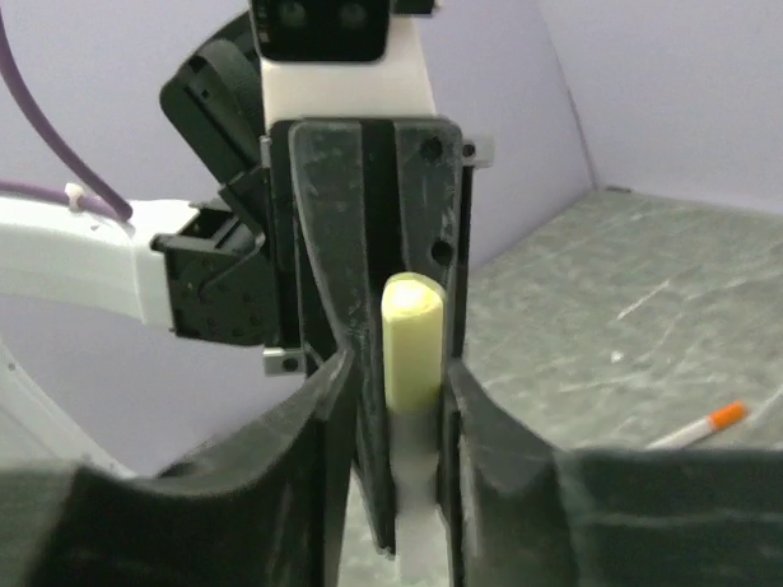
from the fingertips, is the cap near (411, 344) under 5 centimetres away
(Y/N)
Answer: Y.
